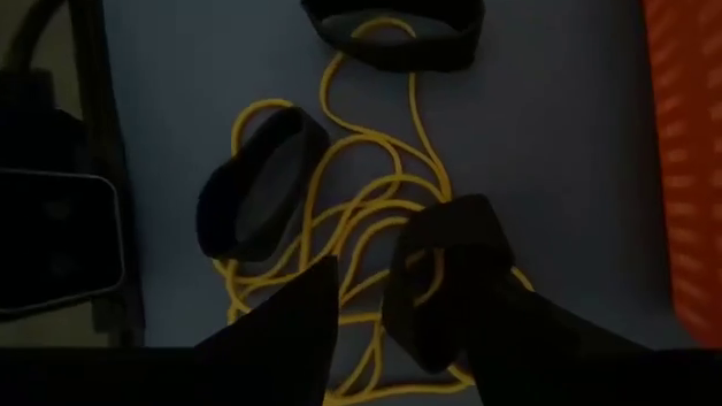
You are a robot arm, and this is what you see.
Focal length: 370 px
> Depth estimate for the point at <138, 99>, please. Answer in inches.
6.0 inches.
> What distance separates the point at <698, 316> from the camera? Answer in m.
0.095 meters.
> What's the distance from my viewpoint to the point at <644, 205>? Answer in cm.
11.3 centimeters.
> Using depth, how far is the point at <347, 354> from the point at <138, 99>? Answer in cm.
13.0 centimeters.
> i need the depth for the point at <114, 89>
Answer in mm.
154 millimeters.
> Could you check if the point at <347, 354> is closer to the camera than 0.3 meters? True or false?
True.
